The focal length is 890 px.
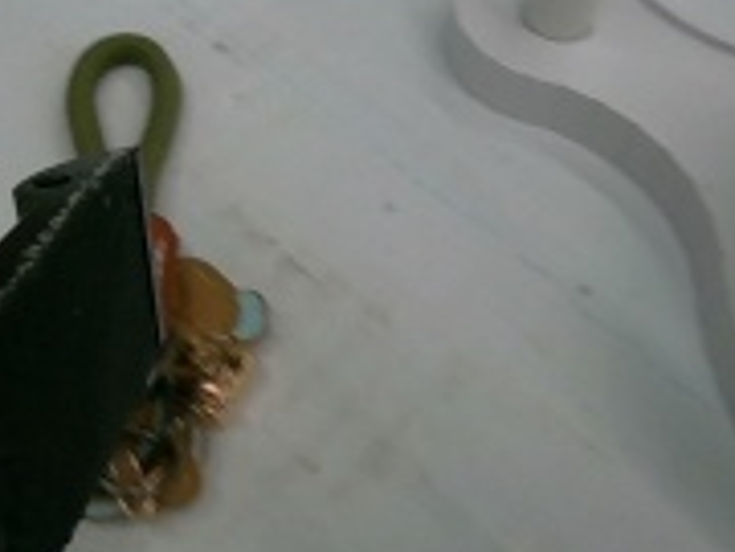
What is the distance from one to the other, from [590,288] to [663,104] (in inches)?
2.12

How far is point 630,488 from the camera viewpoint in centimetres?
17.4

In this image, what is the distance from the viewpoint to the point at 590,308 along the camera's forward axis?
198mm

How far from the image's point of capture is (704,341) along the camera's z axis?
0.635 ft

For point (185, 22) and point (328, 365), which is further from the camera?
point (185, 22)

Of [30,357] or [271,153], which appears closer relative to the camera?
[30,357]

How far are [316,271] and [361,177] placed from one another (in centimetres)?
2.9

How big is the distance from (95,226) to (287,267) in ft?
0.35

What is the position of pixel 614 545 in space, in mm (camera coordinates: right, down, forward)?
(47, 51, 168)

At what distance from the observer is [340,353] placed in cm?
18.8

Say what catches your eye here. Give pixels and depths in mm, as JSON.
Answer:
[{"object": "keychain", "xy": [202, 304], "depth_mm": 183}]

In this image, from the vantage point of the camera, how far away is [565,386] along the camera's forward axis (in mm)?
186

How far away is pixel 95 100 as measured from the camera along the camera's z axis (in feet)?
0.73

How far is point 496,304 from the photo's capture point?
19.7cm

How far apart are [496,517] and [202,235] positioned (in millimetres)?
90

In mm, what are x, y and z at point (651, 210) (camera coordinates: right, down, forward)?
(70, -16, 214)

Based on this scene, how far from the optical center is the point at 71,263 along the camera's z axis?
0.09 m
